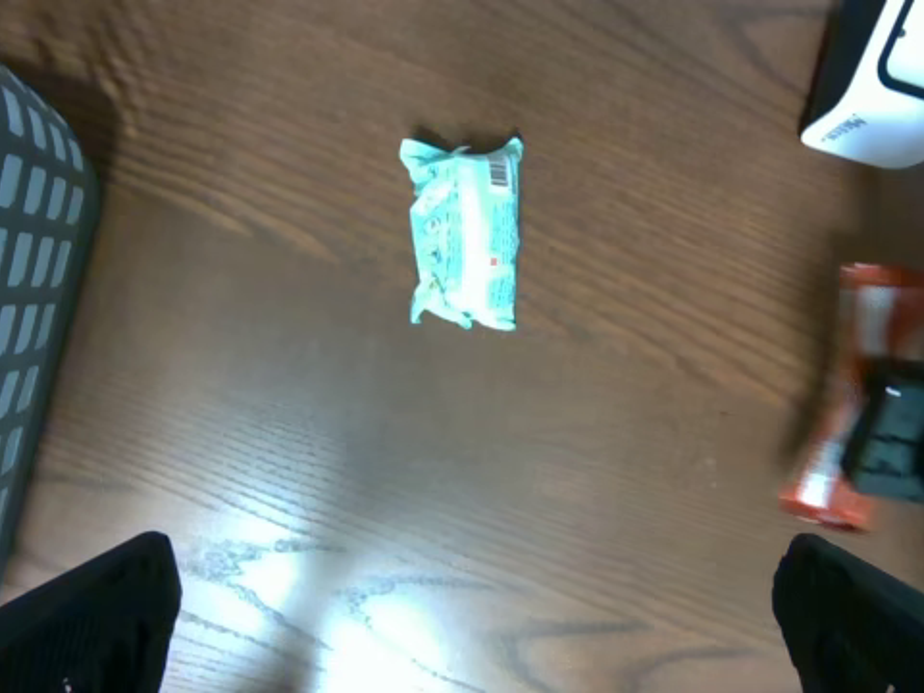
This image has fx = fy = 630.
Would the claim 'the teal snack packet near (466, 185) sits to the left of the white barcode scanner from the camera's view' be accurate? yes
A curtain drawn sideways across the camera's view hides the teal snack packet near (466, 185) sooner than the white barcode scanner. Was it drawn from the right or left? left
